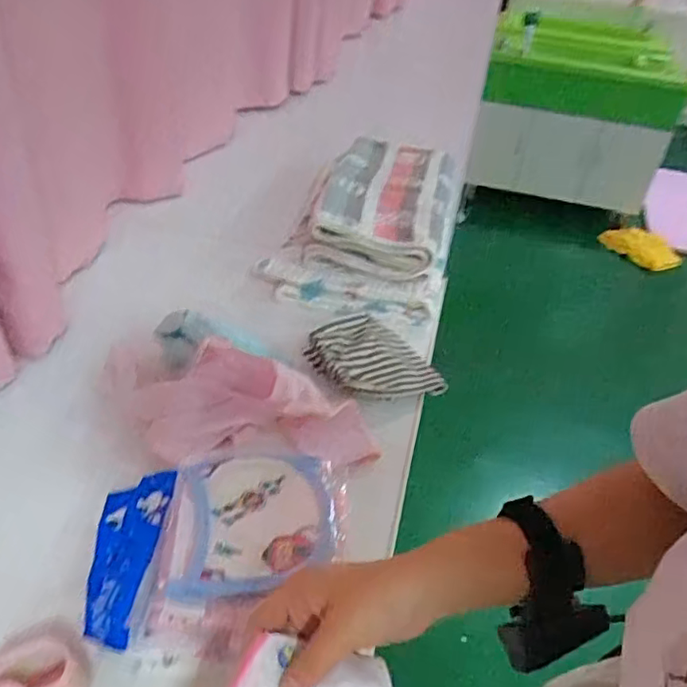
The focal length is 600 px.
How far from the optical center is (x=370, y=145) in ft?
3.64

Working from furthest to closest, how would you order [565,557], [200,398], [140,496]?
1. [200,398]
2. [140,496]
3. [565,557]

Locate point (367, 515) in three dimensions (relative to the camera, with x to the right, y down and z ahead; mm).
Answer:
(26, 186, 639)

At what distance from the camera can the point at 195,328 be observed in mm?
697

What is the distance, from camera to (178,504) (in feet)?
1.66

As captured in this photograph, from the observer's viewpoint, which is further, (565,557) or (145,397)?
(145,397)

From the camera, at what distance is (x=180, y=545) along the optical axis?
0.47 meters

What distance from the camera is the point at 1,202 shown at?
25.59 inches

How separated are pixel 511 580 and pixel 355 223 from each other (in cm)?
59.2

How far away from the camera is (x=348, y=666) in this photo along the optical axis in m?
0.35

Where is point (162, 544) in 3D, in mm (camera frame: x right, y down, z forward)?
(-147, 163, 484)

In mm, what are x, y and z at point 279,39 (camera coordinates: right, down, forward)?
(-130, -622, 1280)

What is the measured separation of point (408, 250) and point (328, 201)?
205 millimetres

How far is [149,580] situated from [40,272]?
1.372 feet

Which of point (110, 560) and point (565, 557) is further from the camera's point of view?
point (110, 560)

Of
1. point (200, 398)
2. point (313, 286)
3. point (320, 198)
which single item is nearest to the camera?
point (200, 398)

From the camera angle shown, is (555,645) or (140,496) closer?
(555,645)

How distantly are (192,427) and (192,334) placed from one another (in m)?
0.13

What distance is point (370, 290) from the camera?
2.785 ft

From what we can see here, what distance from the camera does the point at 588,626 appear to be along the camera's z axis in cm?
37.7

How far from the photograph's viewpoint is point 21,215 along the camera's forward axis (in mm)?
681

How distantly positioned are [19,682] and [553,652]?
0.35 metres

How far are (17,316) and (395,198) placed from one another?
0.56m
